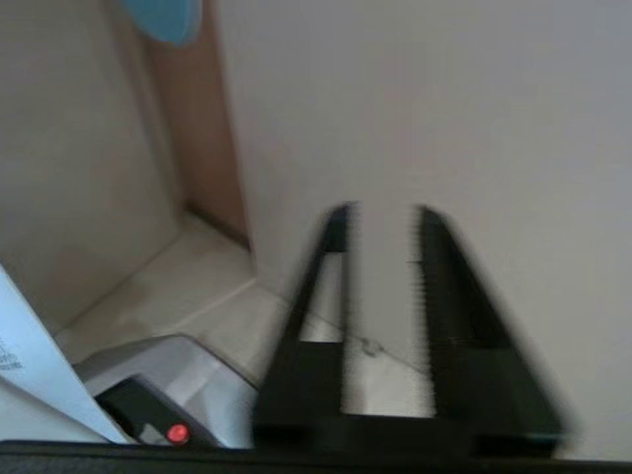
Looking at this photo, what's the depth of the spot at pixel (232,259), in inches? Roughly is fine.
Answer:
43 inches
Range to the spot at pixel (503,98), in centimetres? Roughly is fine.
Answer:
41 centimetres
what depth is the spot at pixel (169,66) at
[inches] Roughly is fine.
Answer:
34 inches
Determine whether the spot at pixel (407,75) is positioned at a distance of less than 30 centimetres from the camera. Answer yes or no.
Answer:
no
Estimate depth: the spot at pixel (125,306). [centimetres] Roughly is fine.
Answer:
108 centimetres
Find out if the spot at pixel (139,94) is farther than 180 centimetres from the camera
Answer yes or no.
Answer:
no
